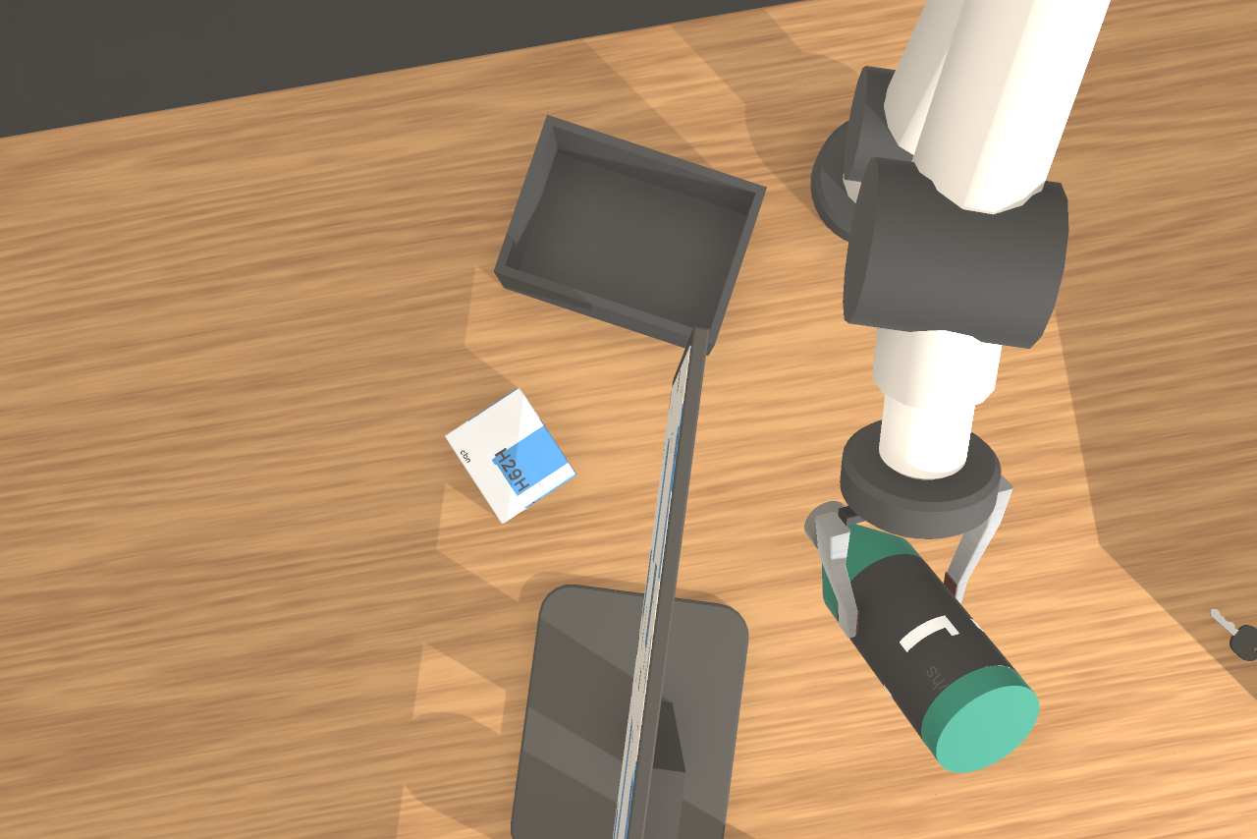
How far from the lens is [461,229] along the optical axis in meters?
1.129

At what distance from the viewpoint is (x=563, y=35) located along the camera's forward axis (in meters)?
1.751

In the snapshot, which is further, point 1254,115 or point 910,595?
point 1254,115

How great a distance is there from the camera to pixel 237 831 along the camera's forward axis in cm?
110.5

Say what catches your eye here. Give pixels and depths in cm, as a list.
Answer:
- box (511, 455): 109.3 cm
- key (1239, 637): 110.8 cm

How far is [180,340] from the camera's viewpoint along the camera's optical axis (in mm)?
1125

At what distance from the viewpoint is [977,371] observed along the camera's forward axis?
65.7cm

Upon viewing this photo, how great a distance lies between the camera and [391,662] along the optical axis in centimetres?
111.1

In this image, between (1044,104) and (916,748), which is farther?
(916,748)

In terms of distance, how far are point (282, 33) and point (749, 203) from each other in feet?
3.005

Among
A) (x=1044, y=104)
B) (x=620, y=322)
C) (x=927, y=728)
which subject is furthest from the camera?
(x=620, y=322)

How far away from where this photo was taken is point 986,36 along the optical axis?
1.957ft

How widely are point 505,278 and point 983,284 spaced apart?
51.3cm

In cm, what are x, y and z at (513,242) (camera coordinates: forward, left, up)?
(104.0, 8.7, 13.4)

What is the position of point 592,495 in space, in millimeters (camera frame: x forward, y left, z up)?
(1118, 29, -62)

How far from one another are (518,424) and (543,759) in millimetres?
268

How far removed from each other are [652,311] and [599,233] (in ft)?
0.255

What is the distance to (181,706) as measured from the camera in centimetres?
111.0
